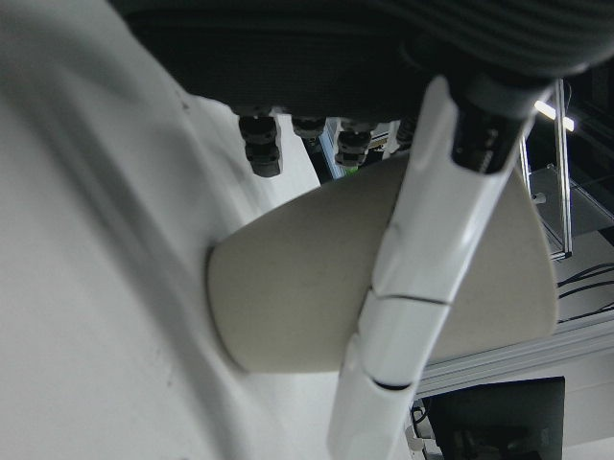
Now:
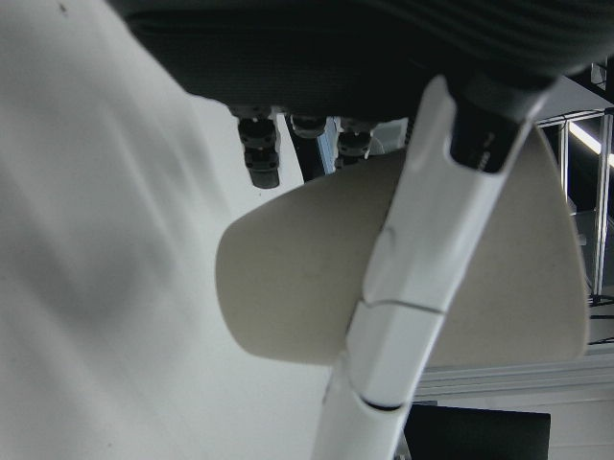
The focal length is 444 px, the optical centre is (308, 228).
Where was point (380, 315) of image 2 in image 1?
moved
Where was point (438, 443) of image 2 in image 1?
[460, 420]
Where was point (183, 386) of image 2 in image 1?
[326, 447]
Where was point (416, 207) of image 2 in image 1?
moved
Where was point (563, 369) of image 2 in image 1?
[586, 338]
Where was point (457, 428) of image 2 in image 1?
[477, 404]
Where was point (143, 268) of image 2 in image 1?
hidden
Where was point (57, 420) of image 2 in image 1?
out of view
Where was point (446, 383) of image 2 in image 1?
[479, 369]
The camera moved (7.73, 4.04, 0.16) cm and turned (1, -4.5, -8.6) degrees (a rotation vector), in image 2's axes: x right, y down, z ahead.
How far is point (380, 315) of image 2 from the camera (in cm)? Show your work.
In image 1: it moved, so can't triangulate
Depth ≈ 8.6 cm
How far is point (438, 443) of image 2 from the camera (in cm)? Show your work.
In image 1: (460, 420)
Lens distortion: small
With the camera's turn undone = (460, 420) rotated by (-1, 4.5, 8.6) degrees = (469, 459)
Disparity in x = 469 − 438 = 31 px
Pixels from centre = 469 − 308 = 161 px
Depth = (focal length × move right − pixels from centre × move ahead) ÷ disparity = (444 × 7.73 − 161 × 0.16) ÷ 31 = (3432.12 − 25.76) ÷ 31 = 3406.36 ÷ 31 = 109.9 cm
